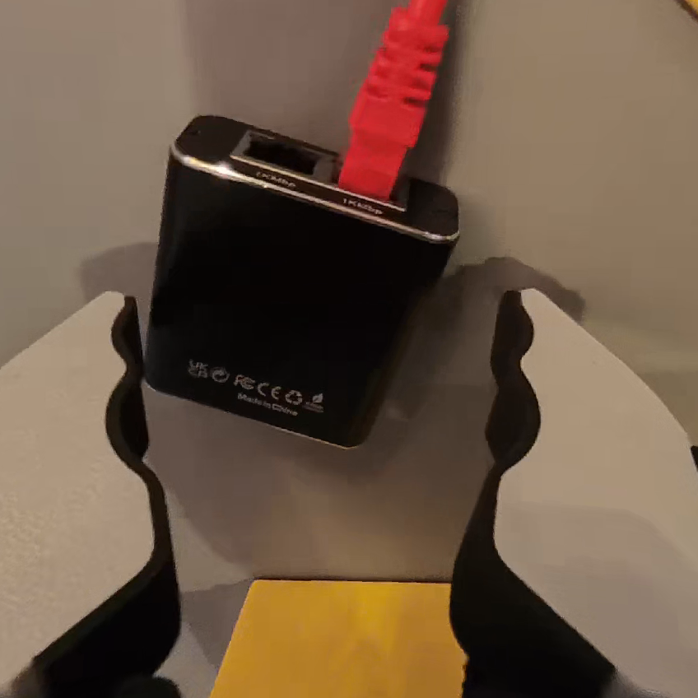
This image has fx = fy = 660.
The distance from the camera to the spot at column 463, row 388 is 16.3 cm.
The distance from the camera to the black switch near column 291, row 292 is 12.0 cm.
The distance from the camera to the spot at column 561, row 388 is 10.0 cm.
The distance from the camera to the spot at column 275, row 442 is 18.3 cm.
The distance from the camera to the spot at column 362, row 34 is 11.5 cm.
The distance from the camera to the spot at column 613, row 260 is 13.6 cm.
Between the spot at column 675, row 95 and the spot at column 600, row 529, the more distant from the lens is the spot at column 675, row 95.
